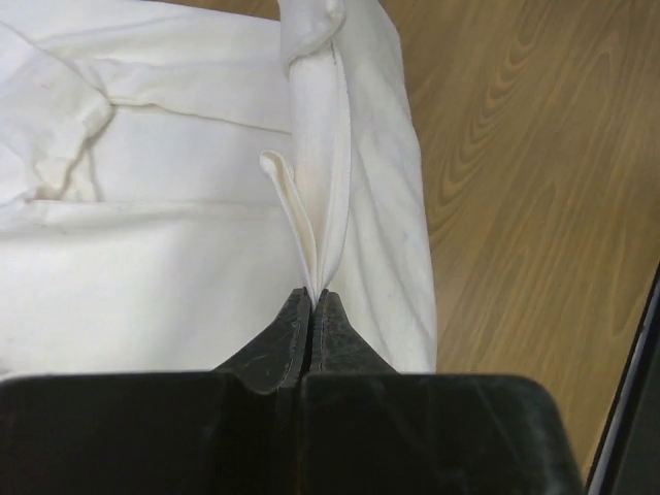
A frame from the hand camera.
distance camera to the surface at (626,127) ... 35.5 cm
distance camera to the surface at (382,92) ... 23.6 cm
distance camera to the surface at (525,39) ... 35.0 cm
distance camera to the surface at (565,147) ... 33.6 cm
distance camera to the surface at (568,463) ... 3.0 cm
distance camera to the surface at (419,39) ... 32.7 cm
